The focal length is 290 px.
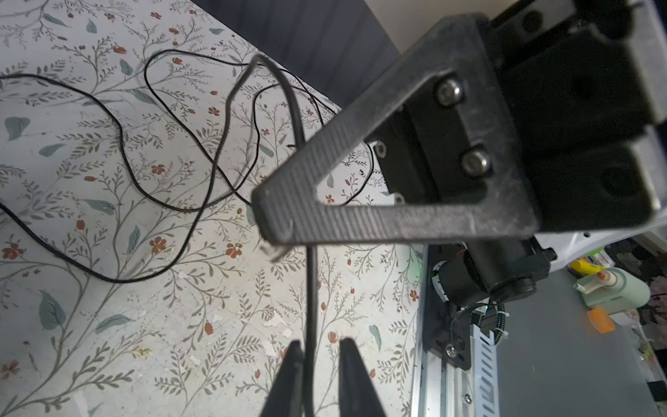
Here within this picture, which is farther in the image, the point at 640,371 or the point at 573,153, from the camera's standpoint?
the point at 640,371

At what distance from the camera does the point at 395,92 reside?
0.082 meters

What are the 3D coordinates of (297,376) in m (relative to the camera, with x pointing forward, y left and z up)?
(0.078, 0.010, -0.040)

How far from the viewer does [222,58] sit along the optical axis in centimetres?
49.0

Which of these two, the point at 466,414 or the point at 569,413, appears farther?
the point at 569,413

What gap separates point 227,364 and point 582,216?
0.285 m

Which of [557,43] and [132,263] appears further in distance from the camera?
[132,263]

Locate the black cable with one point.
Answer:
[312,288]

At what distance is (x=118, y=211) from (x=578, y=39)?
35.7 centimetres

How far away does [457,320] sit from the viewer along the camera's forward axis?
0.428 m

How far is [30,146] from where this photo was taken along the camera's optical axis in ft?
0.917

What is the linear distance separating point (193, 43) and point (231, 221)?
12.83 inches

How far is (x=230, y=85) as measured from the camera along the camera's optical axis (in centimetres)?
46.7

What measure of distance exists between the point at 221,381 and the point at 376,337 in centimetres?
18.0

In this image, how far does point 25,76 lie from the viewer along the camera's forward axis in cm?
30.9

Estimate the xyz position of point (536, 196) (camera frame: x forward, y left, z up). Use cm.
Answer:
(9.1, -6.0, 0.4)

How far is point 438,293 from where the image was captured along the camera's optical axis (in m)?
0.438

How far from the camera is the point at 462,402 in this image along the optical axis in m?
0.377
